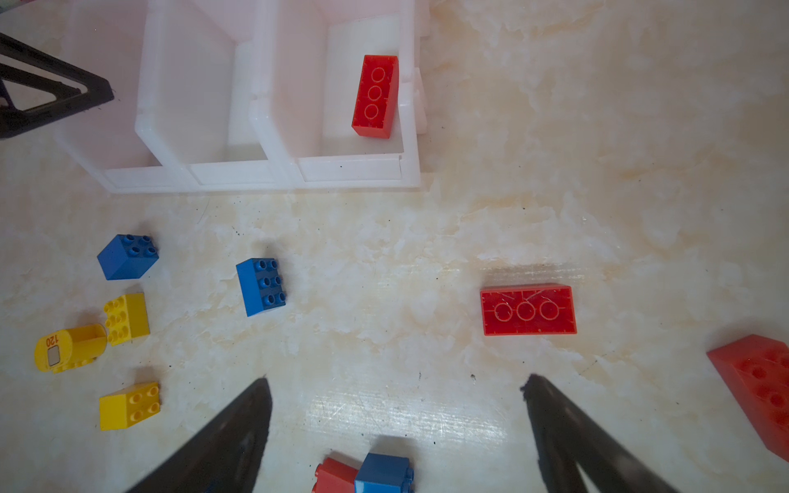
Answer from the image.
<question>In a coordinate system for this image where y increases upward, would the yellow lego at (127, 406) get a higher y value than the blue lego at (127, 257)?</question>
<answer>no</answer>
<question>If I tell someone standing where the camera is to look right of the yellow lego at (127, 406) to find the red lego at (532, 309), is that correct advice?</question>
<answer>yes</answer>
<question>To slide the yellow lego at (127, 406) toward the red lego at (532, 309), which way should I push it, left or right, from the camera's view?</question>
<answer>right</answer>
<question>If this photo were rotated 180 degrees, which would then sit nearer the top edge, the blue lego at (127, 257) or the yellow lego at (127, 406)?</question>
<answer>the yellow lego</answer>
